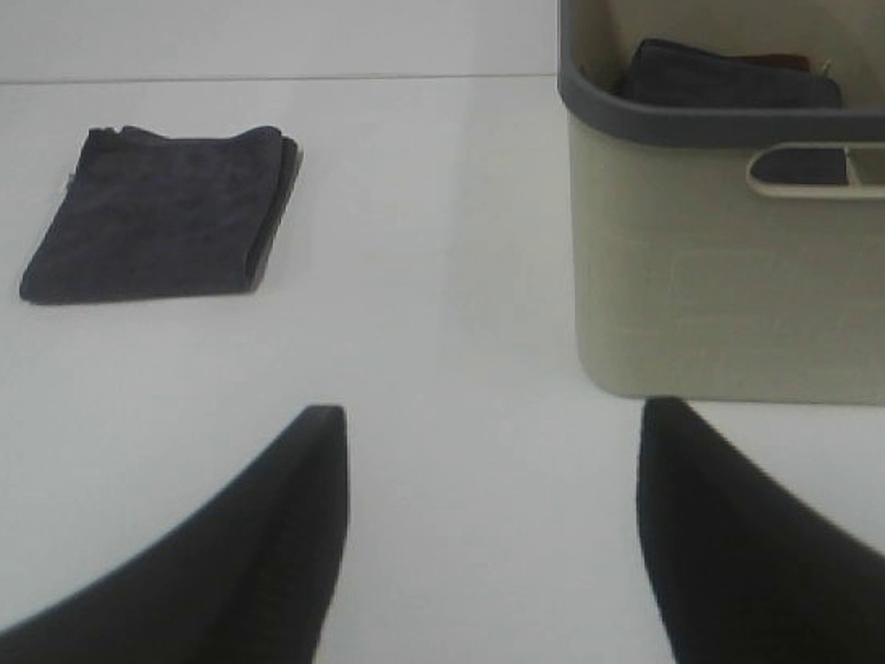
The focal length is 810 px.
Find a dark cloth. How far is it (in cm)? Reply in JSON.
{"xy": [162, 217], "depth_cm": 58.5}
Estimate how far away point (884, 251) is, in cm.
37.9
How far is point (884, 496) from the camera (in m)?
0.43
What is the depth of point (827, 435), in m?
0.46
